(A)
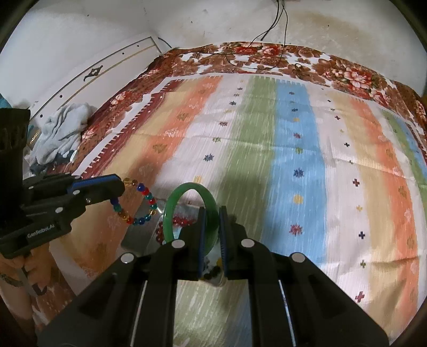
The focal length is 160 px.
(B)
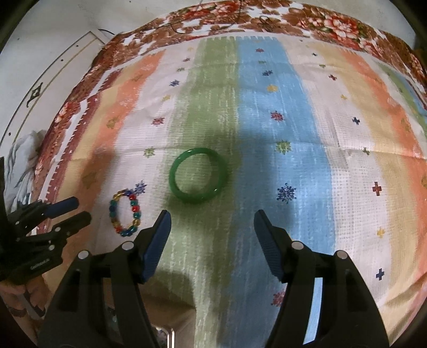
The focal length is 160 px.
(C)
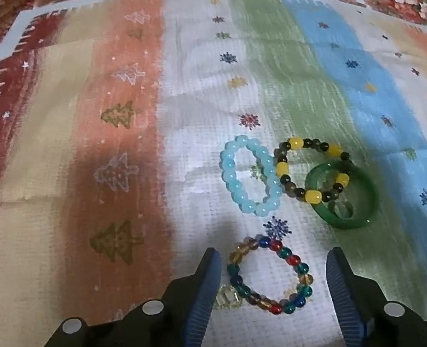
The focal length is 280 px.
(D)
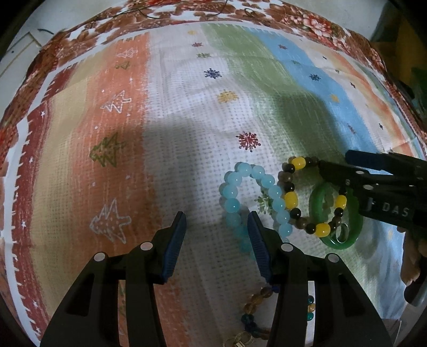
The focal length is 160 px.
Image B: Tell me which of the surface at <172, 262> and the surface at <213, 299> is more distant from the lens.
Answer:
surface at <172, 262>
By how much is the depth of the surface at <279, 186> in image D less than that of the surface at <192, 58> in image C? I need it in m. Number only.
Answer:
0.206
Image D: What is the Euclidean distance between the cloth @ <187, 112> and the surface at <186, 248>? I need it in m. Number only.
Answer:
0.125
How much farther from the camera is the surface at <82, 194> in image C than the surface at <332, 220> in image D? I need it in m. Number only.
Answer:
0.116
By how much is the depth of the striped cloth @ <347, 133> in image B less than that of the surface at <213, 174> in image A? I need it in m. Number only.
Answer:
0.145
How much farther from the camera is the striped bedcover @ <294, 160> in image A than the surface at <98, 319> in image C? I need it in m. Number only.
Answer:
0.138
